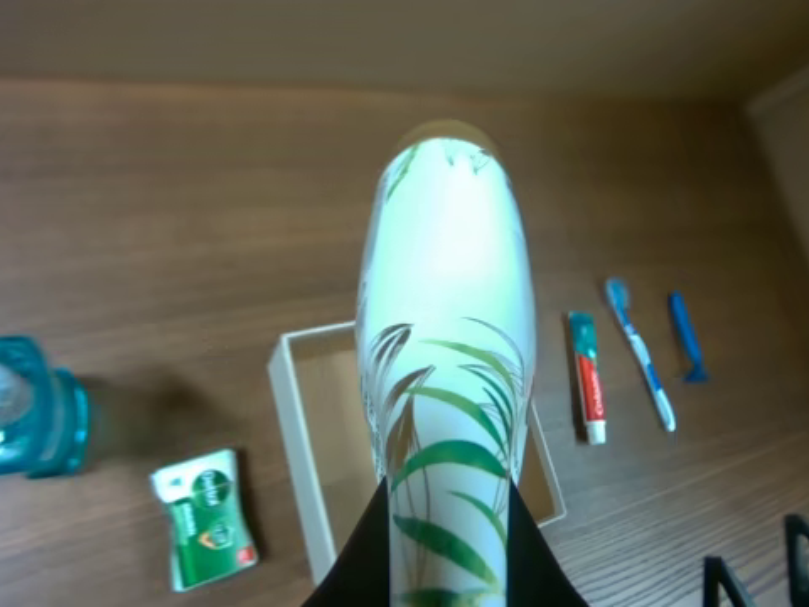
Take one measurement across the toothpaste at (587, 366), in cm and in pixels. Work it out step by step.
Physical span ≈ 14.4 cm
Opposite edges: (580, 313), (599, 444)
Span in the image = sqrt((599 - 580)^2 + (444 - 313)^2) = 132 px
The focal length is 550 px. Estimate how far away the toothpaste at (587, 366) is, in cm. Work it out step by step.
Distance = focal length * physical span / span in the image = 550 * 14.4 / 132 = 60.0 cm
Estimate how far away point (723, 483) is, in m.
0.636
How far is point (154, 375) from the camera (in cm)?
44.0
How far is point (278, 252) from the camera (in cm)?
51.1
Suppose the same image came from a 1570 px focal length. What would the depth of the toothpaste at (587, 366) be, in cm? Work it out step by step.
Distance = focal length * physical span / span in the image = 1570 * 14.4 / 132 = 171.3 cm
